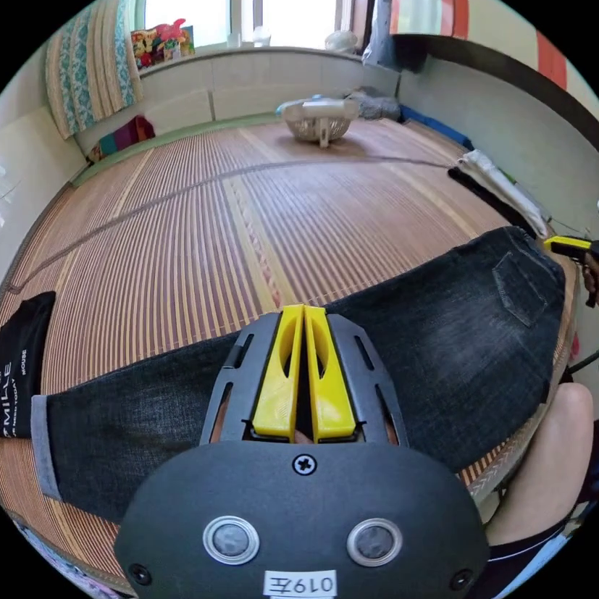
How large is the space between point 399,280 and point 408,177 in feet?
1.967

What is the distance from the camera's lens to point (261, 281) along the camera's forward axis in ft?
1.167

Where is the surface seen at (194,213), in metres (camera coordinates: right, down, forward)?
(-0.279, -0.231, 0.476)

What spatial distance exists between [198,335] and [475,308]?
0.539 m

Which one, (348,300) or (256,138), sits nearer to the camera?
(348,300)

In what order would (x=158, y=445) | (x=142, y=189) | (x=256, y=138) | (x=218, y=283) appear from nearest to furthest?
(x=158, y=445)
(x=218, y=283)
(x=142, y=189)
(x=256, y=138)

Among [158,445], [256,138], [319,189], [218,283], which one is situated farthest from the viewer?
[256,138]

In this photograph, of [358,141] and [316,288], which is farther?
[358,141]

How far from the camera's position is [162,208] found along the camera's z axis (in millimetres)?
512

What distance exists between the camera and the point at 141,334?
29.2 centimetres

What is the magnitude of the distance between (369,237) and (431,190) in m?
0.467

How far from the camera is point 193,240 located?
0.414 m

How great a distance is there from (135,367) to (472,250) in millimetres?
760

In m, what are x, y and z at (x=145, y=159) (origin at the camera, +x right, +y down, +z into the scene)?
(-0.937, -0.864, 0.860)

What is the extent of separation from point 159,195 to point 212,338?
63.1 cm

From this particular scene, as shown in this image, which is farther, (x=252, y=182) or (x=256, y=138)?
(x=256, y=138)

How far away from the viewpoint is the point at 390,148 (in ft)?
2.878

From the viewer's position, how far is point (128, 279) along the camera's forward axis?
0.362m

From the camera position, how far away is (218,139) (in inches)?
36.53

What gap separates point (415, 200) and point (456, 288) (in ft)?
1.157

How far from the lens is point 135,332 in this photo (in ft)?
0.969

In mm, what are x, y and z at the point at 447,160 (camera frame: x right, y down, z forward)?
(937, -892, 914)

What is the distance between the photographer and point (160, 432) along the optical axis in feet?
0.666
